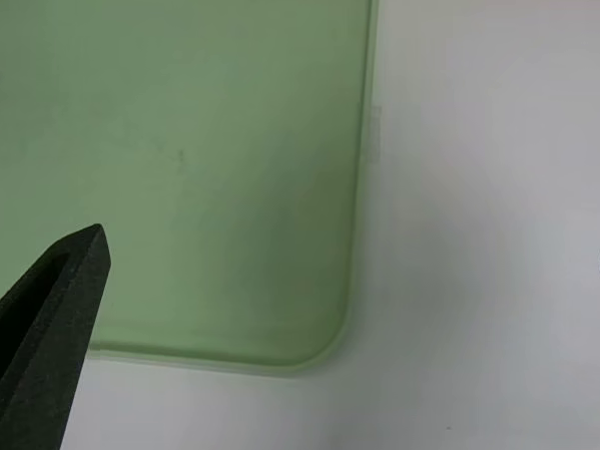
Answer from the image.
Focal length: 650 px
[request] depth of the spot at pixel (523, 127)
[reply] Its depth is about 31.9 centimetres.
[request] Estimate how far from the lens the spot at pixel (60, 214) is.
[reply] The spot at pixel (60, 214) sits about 38.8 centimetres away.
[request] ok so the spot at pixel (280, 113) and the spot at pixel (455, 397), which one is further away from the camera in this shot
[reply] The spot at pixel (280, 113), it's more distant.
[request] Estimate the camera's range to the spot at pixel (133, 409).
[reply] 34.4 centimetres.
